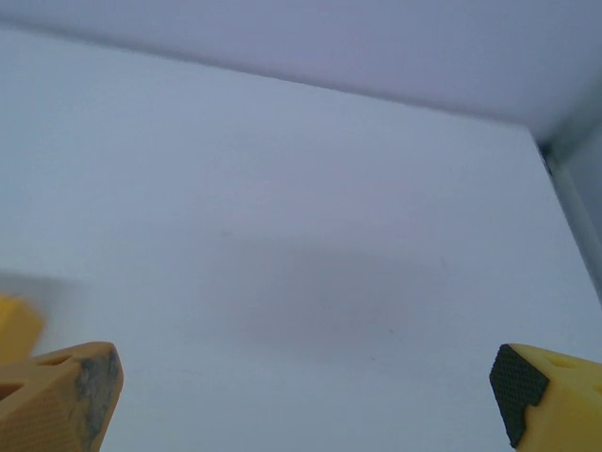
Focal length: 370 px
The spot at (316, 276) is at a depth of 31.3 cm.
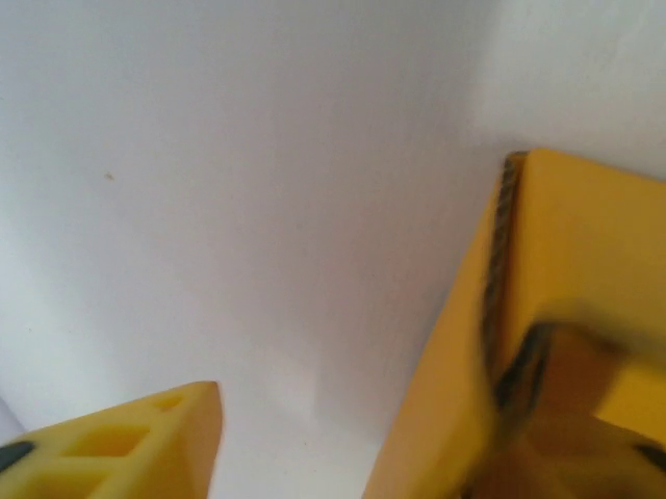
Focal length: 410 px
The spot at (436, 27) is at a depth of 5.9 cm.
